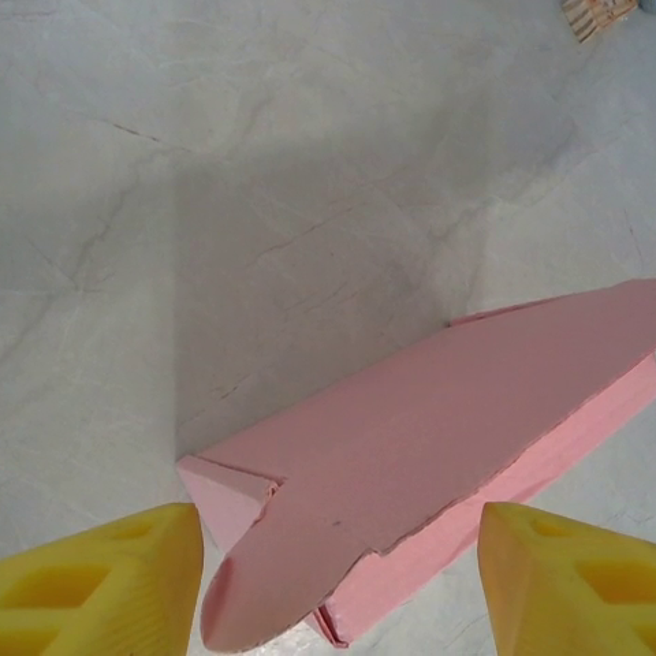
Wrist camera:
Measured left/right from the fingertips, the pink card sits 0.002 m right.
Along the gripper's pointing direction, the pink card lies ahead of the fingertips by 0.017 m.
